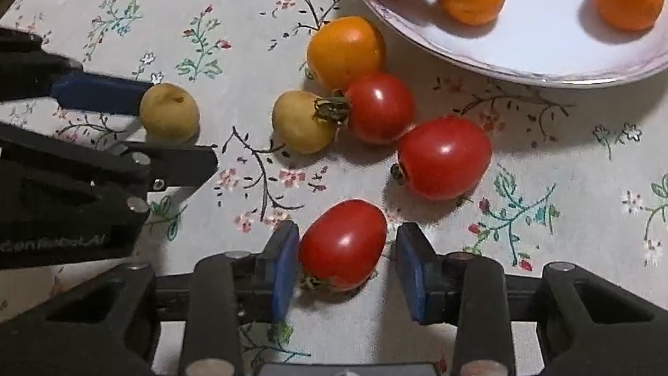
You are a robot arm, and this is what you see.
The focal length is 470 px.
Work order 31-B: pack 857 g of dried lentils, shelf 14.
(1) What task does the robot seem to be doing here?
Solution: Picking up small tomatoes
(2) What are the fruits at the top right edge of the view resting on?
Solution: They are on a pale plate.
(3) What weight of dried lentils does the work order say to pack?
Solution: The work order says to pack 857 g of dried lentils.
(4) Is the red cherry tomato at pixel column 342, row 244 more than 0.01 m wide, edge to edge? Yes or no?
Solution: Yes.
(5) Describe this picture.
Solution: Black robot grippers reach for small red, orange and yellow tomatoes on a floral tablecloth, with part of a plate holding orange fruits at the top.
